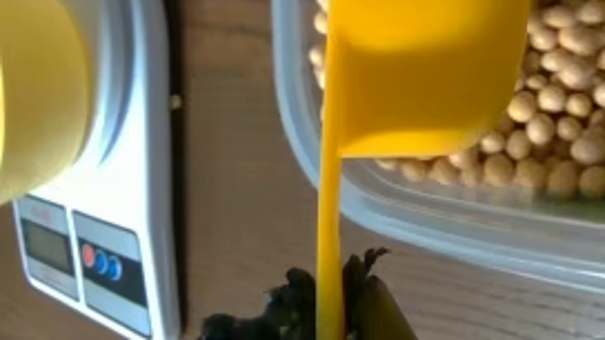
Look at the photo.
For the point at (594, 123) versus the point at (263, 67), the deeper object is the point at (263, 67).
The picture puts the point at (12, 183) at a depth of 31.4 cm.
How much farther the point at (127, 234) is than the point at (568, 23) from the camera: 19.8 cm.
As far as I can tell, the point at (156, 132) is 33.7 cm from the camera.
Seen from the camera, the point at (408, 330) lies at a depth of 7.9 cm.
